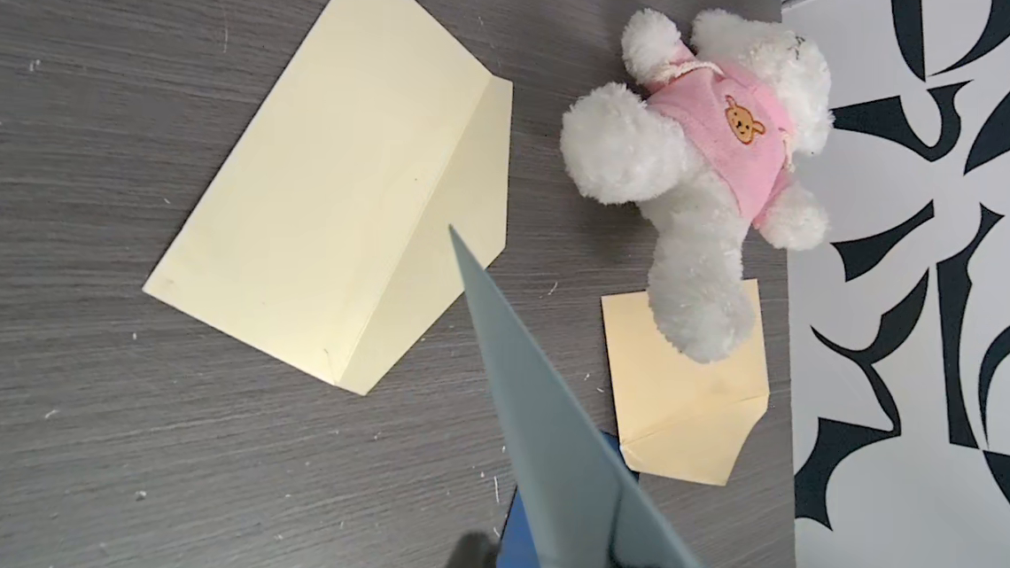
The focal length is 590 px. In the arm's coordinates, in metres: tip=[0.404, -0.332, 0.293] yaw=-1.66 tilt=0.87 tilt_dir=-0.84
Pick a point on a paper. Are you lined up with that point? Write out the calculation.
Paper: at (616, 525)
Spot straight below the gripper: (209, 392)
Error right in the image ≈ -0.001 m
Error up in the image ≈ 0.010 m, after correcting for the viewing angle (in raw pixels, the point is below the landing spot)
Image right, in the arm's axes = (cos(yaw), sin(yaw)) = (cos(-1.66), sin(-1.66)) = (-0.089, -0.996)
Image up, in the arm's axes = (-sin(yaw), cos(yaw)) = (0.996, -0.089)
Move = error right × image right + error up × image up = -0.001 × (-0.089, -0.996) + 0.010 × (0.996, -0.089) = (0.010, 0.000) m
Goal = tip + move = (0.404, -0.332) + (0.010, 0.000) = (0.414, -0.332) m
Distance to move = √(0.010² + 0.000²) = 0.010 m
Lined up (within 0.02 m)? 0.010 < 0.02, so yes
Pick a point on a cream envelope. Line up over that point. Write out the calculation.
Cream envelope: at (308, 260)
Spot straight below the gripper: (209, 392)
Error right in the image ≈ 0.045 m
Error up in the image ≈ 0.064 m
Image right, in the arm's axes = (cos(yaw), sin(yaw)) = (cos(-1.66), sin(-1.66)) = (-0.089, -0.996)
Image up, in the arm's axes = (-sin(yaw), cos(yaw)) = (0.996, -0.089)
Move = error right × image right + error up × image up = 0.045 × (-0.089, -0.996) + 0.064 × (0.996, -0.089) = (0.060, -0.051) m
Goal = tip + move = (0.404, -0.332) + (0.060, -0.051) = (0.464, -0.383) m
Distance to move = √(0.060² + (-0.051)²) = 0.079 m
Already lined up (within 0.02 m)? 0.079 ≥ 0.02, so no
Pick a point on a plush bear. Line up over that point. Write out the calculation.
Plush bear: at (693, 152)
Spot straight below the gripper: (209, 392)
Error right in the image ≈ 0.294 m
Error up in the image ≈ 0.145 m
Image right, in the arm's axes = (cos(yaw), sin(yaw)) = (cos(-1.66), sin(-1.66)) = (-0.089, -0.996)
Image up, in the arm's axes = (-sin(yaw), cos(yaw)) = (0.996, -0.089)
Move = error right × image right + error up × image up = 0.294 × (-0.089, -0.996) + 0.145 × (0.996, -0.089) = (0.118, -0.306) m
Goal = tip + move = (0.404, -0.332) + (0.118, -0.306) = (0.522, -0.638) m
Distance to move = √(0.118² + (-0.306)²) = 0.328 m
Already lined up (within 0.02 m)? 0.328 ≥ 0.02, so no
